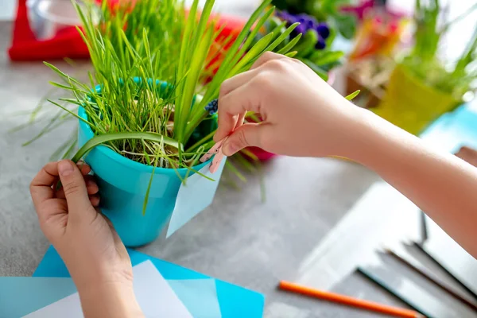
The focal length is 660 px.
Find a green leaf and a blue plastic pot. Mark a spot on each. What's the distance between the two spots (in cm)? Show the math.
Green leaf: pixel (121, 137), depth ≈ 60.6 cm
Blue plastic pot: pixel (132, 190), depth ≈ 61.9 cm
Difference across the image ≈ 5.0 cm
Depth difference = 61.9 - 60.6 = 1.3 cm
Straight-line distance = √(difference across the image² + depth difference²) = √(5.0² + 1.3²) = 5.2 cm
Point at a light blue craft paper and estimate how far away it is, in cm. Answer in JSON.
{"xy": [194, 197], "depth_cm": 64.6}
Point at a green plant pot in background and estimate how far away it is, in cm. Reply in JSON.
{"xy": [413, 102], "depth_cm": 94.9}
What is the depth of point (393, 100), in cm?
97.8
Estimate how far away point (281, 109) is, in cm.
57.1
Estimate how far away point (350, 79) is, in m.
1.041
